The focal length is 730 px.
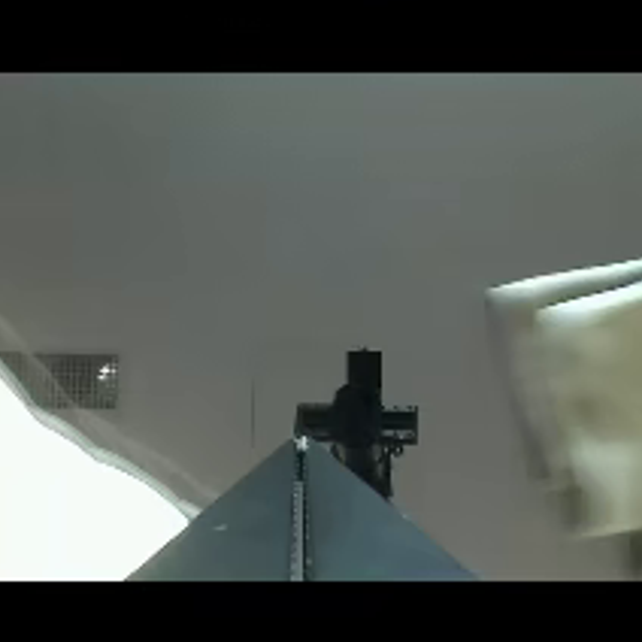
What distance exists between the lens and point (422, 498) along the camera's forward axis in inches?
17.72

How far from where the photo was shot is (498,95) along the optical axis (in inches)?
18.14

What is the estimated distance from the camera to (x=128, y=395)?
0.464 meters

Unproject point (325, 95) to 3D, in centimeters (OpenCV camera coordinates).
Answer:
(0.3, -14.5, 47.0)

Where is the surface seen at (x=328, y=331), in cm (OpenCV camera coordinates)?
(0.5, 0.7, 45.7)

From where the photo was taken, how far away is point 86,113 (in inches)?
18.59

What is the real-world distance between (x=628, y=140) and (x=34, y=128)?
37.5 cm

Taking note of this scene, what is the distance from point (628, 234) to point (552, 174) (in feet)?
0.190

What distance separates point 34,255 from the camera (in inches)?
18.52

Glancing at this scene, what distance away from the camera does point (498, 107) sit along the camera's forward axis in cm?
46.0

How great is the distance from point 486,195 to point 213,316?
18.6 centimetres

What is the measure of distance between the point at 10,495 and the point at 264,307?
0.690 ft

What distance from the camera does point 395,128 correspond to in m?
0.464

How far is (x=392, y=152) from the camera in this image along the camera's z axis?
46.2 cm

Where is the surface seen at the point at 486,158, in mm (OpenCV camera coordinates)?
(102, -101, 458)

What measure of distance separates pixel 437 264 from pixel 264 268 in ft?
0.353

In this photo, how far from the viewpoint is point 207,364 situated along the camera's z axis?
46.1cm

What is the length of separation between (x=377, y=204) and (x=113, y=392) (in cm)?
20.6
